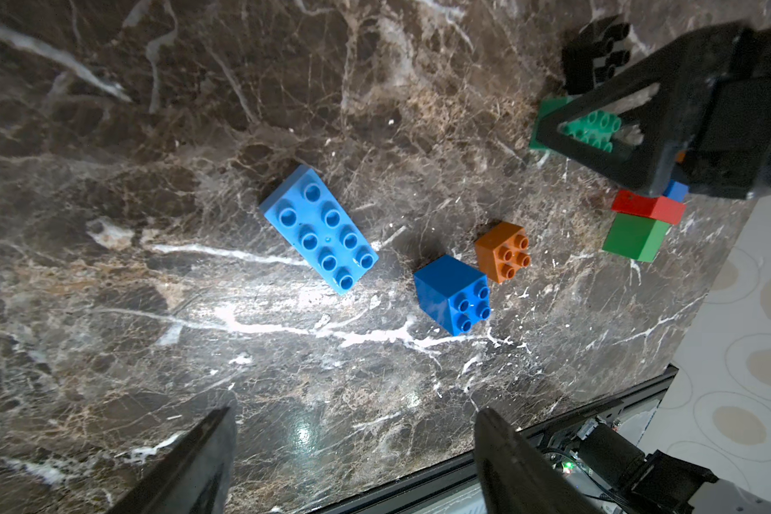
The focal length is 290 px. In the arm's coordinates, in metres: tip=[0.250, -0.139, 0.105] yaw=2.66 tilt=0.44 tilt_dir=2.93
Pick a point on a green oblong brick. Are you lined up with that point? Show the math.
Green oblong brick: pixel (633, 240)
Going straight down, the gripper lands at: (286, 295)
Gap right in the picture ≈ 0.340 m
Gap up in the picture ≈ -0.004 m
Picture right, in the arm's axes = (cos(yaw), sin(yaw)) = (cos(2.66), sin(2.66)) = (-0.886, 0.463)
Picture up, in the arm's axes = (-sin(yaw), cos(yaw)) = (-0.463, -0.886)
Move = gap right × picture right + gap up × picture up = 0.340 × (-0.886, 0.463) + (-0.004) × (-0.463, -0.886) = (-0.299, 0.161) m
New position = tip + move = (0.250, -0.139) + (-0.299, 0.161) = (-0.049, 0.022) m
Distance to move = √((-0.299)² + 0.161²) = 0.340 m
Lined up (within 0.02 m)? 0.340 ≥ 0.02, so no
